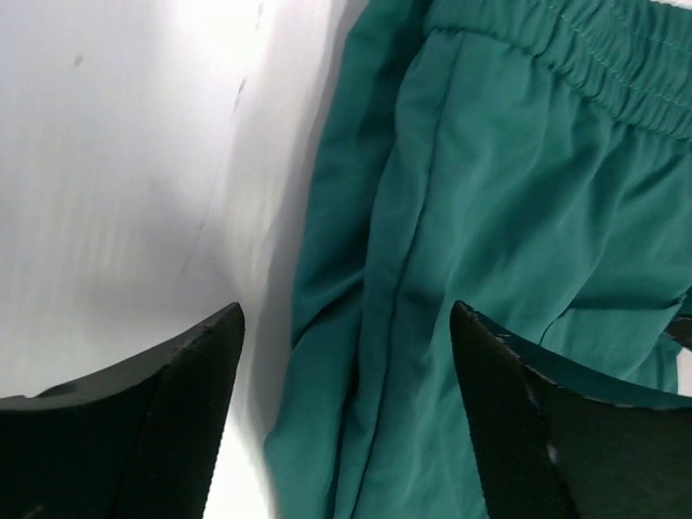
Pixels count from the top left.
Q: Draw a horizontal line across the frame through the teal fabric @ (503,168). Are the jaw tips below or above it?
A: below
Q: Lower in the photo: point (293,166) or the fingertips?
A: the fingertips
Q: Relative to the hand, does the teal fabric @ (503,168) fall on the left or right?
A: right
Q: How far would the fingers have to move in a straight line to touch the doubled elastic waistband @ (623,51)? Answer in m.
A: 0.144 m
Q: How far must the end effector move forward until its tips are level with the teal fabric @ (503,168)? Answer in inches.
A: 1.2 in
